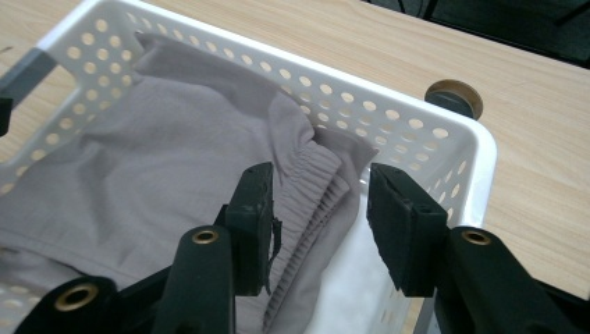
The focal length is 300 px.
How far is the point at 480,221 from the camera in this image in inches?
5.71

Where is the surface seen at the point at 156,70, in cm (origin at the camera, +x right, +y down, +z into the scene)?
(-11.2, -7.8, 24.3)

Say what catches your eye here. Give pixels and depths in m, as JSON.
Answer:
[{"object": "round brown knob", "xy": [454, 96], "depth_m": 0.273}, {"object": "gathered waistband", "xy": [313, 173], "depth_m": 0.203}]

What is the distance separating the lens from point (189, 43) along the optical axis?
22.4 centimetres

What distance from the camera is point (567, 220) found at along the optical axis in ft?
0.722

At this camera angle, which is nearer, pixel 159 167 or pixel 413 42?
pixel 159 167

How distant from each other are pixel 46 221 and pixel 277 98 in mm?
180

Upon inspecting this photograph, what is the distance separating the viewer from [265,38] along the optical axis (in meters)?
0.306

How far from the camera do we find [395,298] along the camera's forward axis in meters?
0.194

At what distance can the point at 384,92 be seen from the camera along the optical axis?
18.0 cm

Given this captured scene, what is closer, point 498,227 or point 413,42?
point 498,227

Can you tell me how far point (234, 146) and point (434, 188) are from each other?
0.483ft

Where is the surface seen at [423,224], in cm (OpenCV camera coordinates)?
(3.0, 1.4, 7.1)

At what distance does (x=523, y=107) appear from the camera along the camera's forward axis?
0.258m

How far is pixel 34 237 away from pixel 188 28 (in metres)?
0.175

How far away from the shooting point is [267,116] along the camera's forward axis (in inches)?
9.07

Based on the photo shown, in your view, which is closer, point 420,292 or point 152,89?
point 420,292

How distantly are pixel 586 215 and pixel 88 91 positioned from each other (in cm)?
39.5
